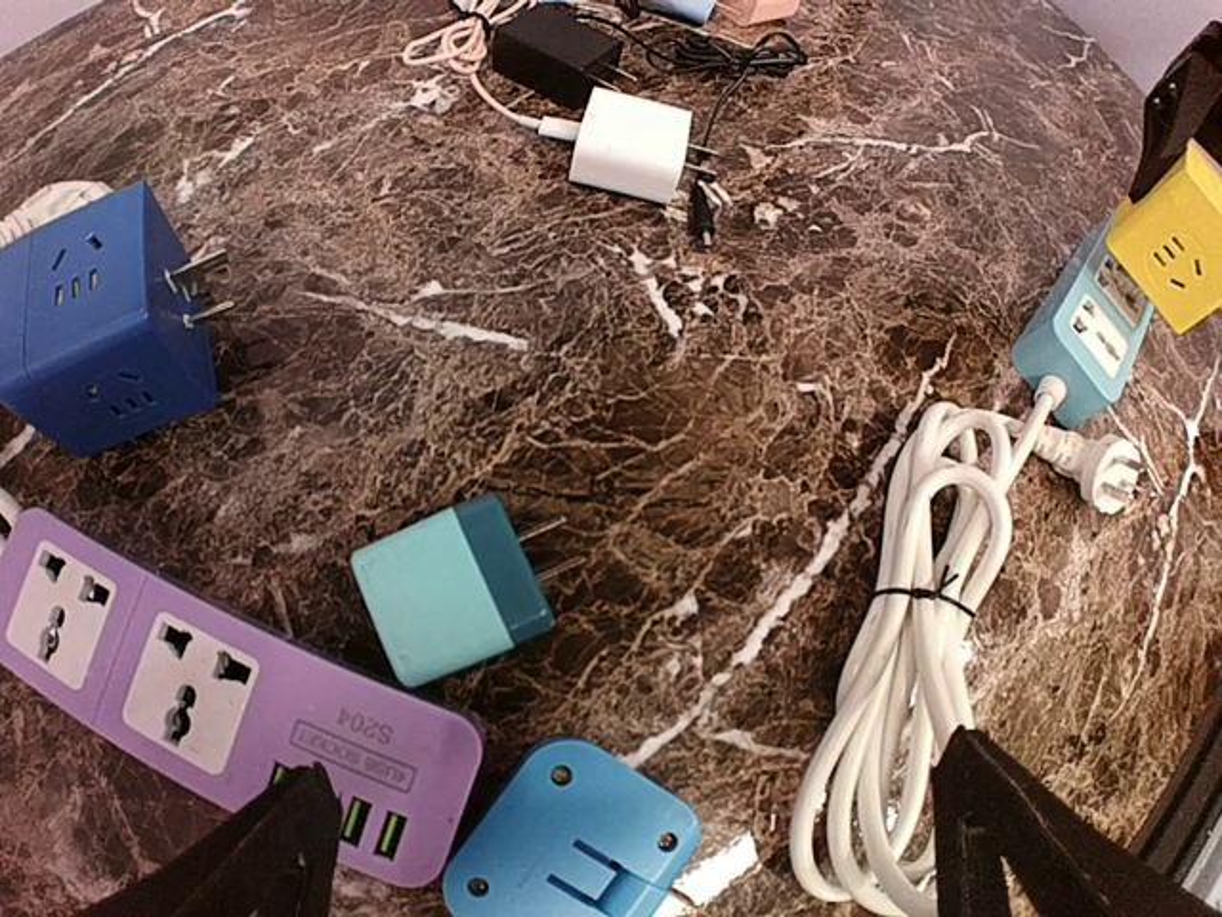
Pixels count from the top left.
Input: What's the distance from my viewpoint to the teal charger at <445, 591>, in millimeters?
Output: It's about 164 millimeters away.
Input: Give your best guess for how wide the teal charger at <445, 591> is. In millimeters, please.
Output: 45 millimeters wide.
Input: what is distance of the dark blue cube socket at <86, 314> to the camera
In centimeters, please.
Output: Close to 14.0 centimeters.
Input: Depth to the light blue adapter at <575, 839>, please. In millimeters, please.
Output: 157 millimeters, roughly.
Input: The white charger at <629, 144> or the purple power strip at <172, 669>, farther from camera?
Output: The farther one is the white charger.
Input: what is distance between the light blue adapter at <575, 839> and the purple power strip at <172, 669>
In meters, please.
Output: Looks like 0.117 meters.
